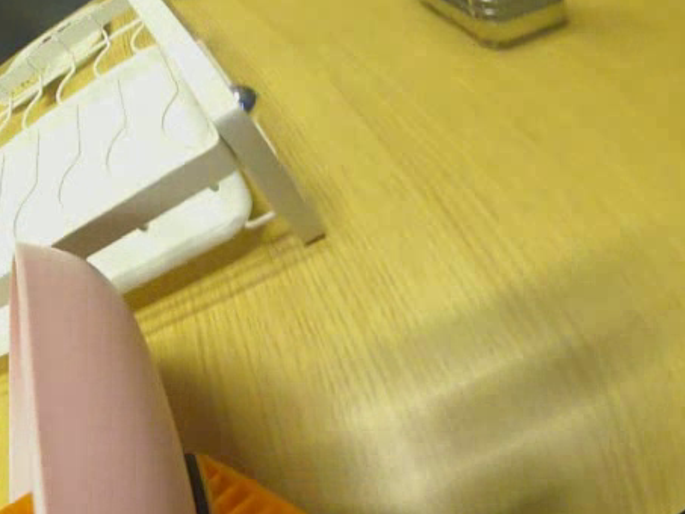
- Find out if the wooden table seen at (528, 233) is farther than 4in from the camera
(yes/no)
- yes
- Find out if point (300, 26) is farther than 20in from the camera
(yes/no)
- no
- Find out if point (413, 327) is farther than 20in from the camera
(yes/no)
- no
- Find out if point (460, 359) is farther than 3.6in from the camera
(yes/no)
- yes
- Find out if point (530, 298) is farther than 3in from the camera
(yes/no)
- yes
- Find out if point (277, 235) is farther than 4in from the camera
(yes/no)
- yes
